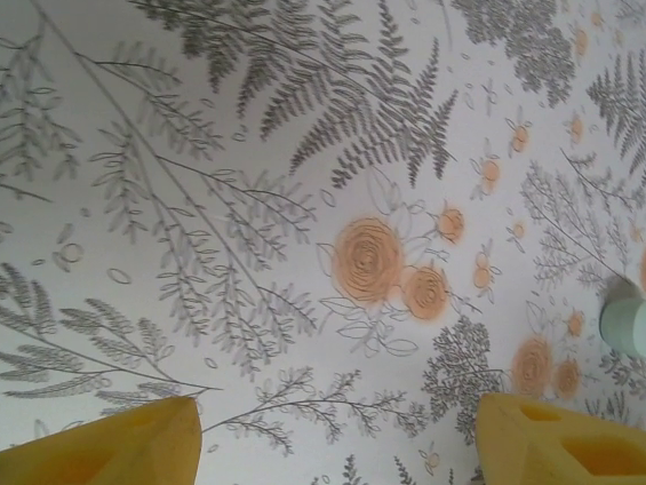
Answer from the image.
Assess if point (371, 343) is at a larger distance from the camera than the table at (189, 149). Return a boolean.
True
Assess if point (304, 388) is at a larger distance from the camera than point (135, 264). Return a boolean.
True
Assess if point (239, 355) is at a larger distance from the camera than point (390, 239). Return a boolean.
False
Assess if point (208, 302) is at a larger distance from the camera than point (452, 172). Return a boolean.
False
